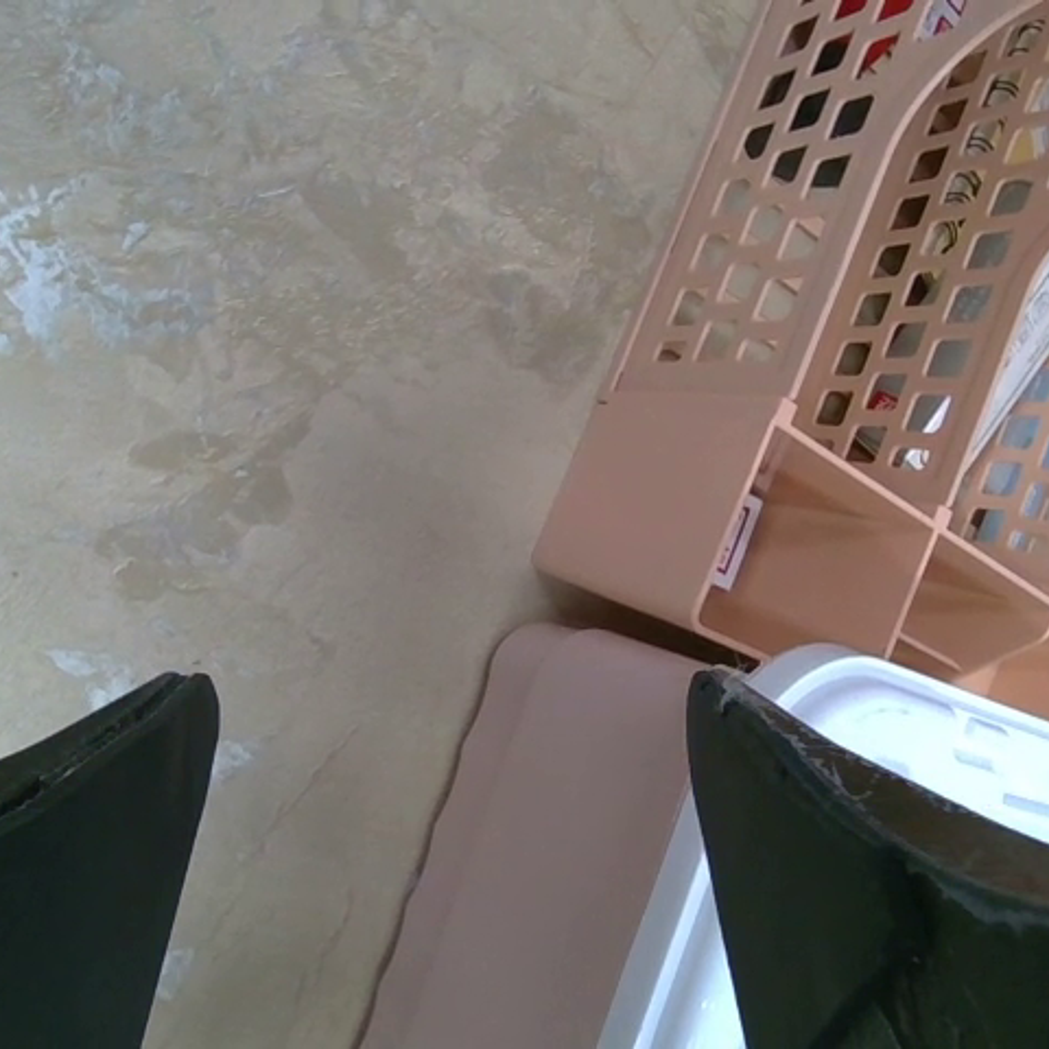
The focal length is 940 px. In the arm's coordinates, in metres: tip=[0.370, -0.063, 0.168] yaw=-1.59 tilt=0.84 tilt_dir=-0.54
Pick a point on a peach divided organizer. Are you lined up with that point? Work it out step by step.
Peach divided organizer: pixel (975, 427)
Spot straight below the gripper: (220, 559)
Offset right in the image ≈ 0.219 m
Offset up in the image ≈ 0.040 m
Image right, in the arm's axes = (cos(yaw), sin(yaw)) = (cos(-1.59), sin(-1.59)) = (-0.019, -1.000)
Image up, in the arm's axes = (-sin(yaw), cos(yaw)) = (1.000, -0.019)
Move = offset right × image right + offset up × image up = 0.219 × (-0.019, -1.000) + 0.040 × (1.000, -0.019) = (0.036, -0.220) m
New position = tip + move = (0.370, -0.063) + (0.036, -0.220) = (0.406, -0.283) m
Length of the move = √(0.036² + (-0.220)²) = 0.223 m
Lined up (within 0.02 m)? 0.223 ≥ 0.02, so no
